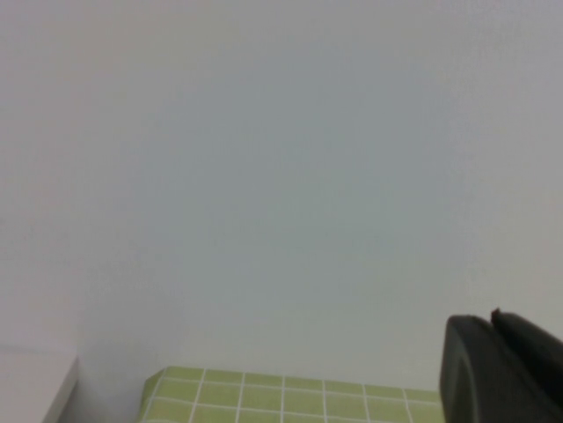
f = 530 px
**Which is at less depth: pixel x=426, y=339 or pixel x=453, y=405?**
Pixel x=453, y=405.

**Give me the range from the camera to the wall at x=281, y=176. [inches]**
22.5 inches.

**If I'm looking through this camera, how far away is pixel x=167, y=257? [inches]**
24.0 inches.

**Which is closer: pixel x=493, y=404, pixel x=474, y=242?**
Pixel x=493, y=404.

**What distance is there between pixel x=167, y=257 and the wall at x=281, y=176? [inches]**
6.4 inches.

